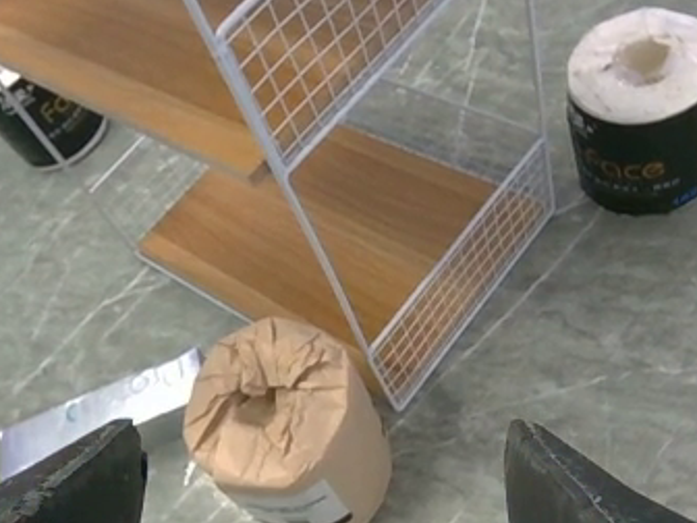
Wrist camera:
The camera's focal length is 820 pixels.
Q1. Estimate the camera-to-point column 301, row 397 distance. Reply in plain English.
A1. It's roughly 0.455 metres from the lens.

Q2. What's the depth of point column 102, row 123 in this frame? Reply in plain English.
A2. It's 0.841 metres away.

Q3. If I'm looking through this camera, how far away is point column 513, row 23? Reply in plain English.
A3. It's 0.758 metres away.

